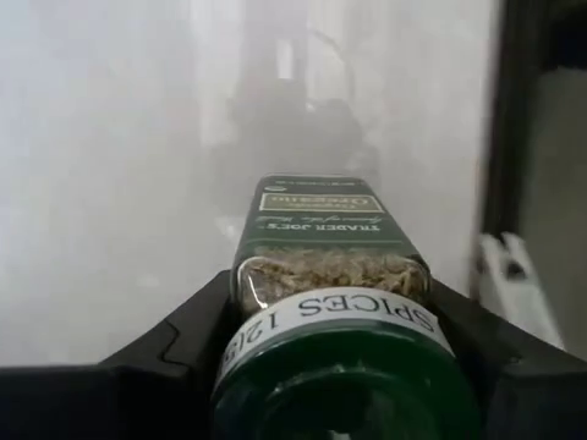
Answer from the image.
The distance separating the green-lidded spice jar @ (328, 245) and the green lid @ (339, 391) is roughly 3 centimeters.
The distance from the camera to the green lid @ (339, 391) is 6 centimeters.
Ranking the spot at pixel (516, 197) and the spot at pixel (380, 417) by depth, the farther comes out as the spot at pixel (516, 197).
In camera coordinates, the green-lidded spice jar @ (328, 245) has a depth of 9 centimeters.
distance from the spot at pixel (466, 276) to the spot at pixel (380, 417) is roughly 15 centimeters
